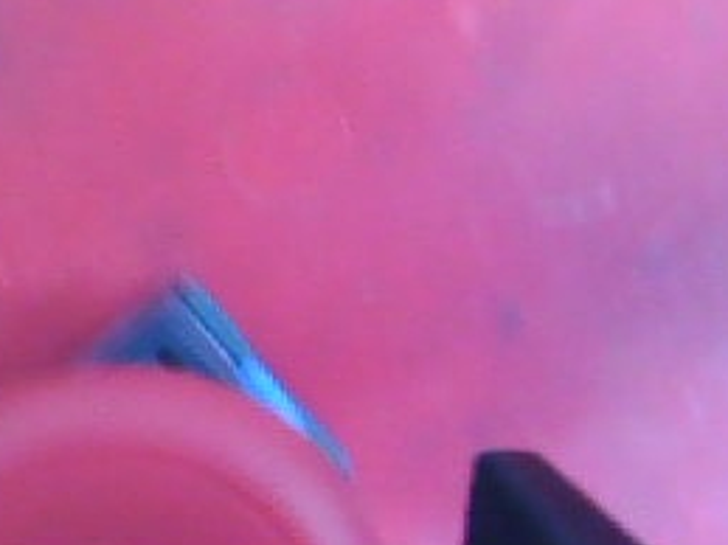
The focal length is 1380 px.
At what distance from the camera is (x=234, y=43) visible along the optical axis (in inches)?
6.79

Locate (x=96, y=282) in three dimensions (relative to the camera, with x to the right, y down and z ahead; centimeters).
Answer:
(-3.3, 0.1, 17.0)

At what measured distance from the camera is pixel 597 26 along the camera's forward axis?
17.6 centimetres

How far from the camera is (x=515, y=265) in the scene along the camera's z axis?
175 mm

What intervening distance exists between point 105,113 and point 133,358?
32mm

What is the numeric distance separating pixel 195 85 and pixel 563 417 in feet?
0.201

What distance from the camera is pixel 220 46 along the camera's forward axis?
17.2 cm

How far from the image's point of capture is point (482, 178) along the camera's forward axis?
174 millimetres

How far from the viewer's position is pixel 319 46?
0.568ft

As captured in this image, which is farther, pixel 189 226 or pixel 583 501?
pixel 189 226

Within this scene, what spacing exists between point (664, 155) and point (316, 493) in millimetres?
91

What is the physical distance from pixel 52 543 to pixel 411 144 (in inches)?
3.53

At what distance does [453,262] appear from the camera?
0.174 metres

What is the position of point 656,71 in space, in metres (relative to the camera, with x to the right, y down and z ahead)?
(0.036, -0.025, 0.176)

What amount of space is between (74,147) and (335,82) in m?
0.034

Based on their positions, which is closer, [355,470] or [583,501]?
[583,501]

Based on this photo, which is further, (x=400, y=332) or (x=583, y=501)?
(x=400, y=332)

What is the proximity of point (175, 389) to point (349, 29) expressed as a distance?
0.270 ft

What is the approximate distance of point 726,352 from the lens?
0.178 meters

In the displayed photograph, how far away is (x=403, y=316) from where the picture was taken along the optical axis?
0.174 metres

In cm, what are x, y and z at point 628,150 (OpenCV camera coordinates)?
(3.2, -1.5, 17.6)
